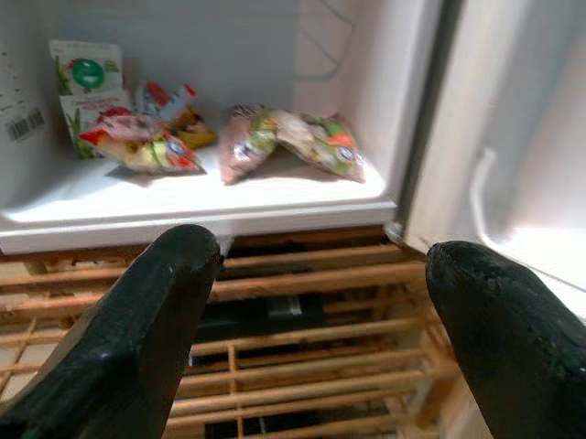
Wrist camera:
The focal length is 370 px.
### Which of the surface at column 523, row 150 and the surface at column 203, row 166 is the camera farther from?
The surface at column 203, row 166

### is the green-and-white carton seen at column 88, row 79 further away than 90 centimetres from cam
No

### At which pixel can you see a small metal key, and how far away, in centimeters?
I can't find the small metal key in this picture.

